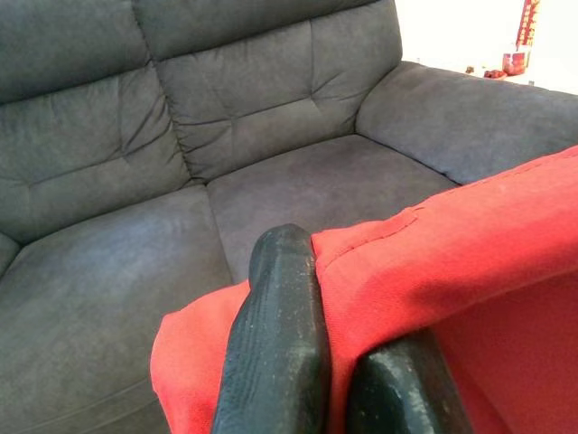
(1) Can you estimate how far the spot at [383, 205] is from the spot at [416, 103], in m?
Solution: 0.316 m.
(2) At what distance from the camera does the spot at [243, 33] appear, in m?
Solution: 0.884 m.
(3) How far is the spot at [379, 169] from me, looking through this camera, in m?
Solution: 0.755 m.
